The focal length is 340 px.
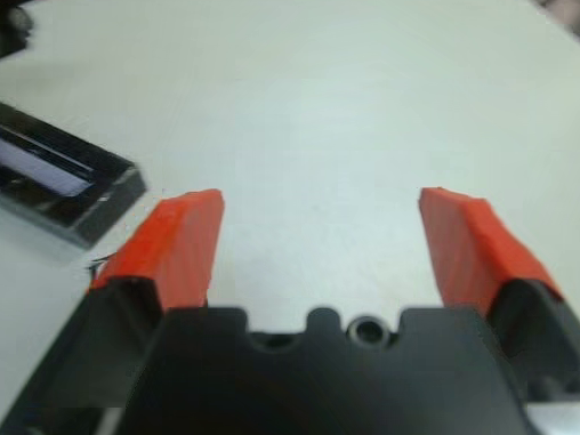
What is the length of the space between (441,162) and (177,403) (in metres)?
0.273

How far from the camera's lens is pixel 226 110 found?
282mm

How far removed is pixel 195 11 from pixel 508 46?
1.158ft

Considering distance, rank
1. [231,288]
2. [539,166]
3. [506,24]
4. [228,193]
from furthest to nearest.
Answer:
1. [506,24]
2. [539,166]
3. [228,193]
4. [231,288]

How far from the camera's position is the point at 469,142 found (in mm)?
287

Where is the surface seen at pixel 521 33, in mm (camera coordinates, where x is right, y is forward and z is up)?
(288, 406, 230)

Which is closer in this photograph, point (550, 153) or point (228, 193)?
point (228, 193)

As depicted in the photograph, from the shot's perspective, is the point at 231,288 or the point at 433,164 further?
the point at 433,164

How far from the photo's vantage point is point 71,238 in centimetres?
20.0

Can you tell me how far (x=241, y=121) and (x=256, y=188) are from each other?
0.222ft

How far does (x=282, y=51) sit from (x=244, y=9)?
8.0 cm

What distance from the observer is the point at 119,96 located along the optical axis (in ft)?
0.921

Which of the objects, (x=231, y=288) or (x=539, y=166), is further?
(x=539, y=166)

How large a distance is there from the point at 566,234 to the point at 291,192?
0.211 m

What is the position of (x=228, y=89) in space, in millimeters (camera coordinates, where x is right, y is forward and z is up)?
(-51, 296, 108)

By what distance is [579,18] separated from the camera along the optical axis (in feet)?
6.380

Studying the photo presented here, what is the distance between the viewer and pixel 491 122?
0.304 metres

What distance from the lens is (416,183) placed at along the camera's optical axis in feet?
0.841

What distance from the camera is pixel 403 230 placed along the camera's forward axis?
0.231m

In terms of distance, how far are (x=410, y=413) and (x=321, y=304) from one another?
15.6 centimetres

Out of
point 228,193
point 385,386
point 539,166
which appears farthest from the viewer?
point 539,166

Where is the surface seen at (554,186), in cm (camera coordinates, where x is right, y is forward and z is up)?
(22.0, 26.7, 2.6)

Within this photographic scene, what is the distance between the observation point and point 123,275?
0.078 meters
